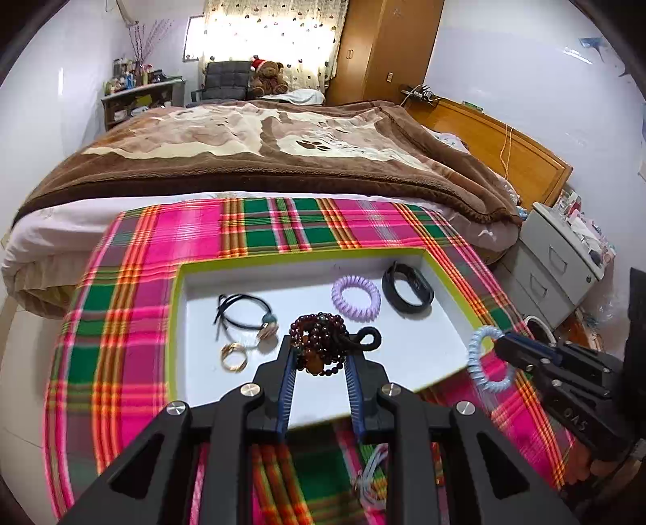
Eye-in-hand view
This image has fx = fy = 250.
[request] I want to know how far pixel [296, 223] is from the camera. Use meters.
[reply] About 0.331 m.
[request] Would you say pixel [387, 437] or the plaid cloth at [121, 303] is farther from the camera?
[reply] The plaid cloth at [121, 303] is the farther one.
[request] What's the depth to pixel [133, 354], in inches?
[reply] Somewhere near 6.1 in.
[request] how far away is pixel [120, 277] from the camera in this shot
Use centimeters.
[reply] Maybe 20.6 cm.
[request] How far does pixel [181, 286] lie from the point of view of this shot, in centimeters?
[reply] Somewhere near 19.6 cm.
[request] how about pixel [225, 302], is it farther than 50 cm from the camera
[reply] No
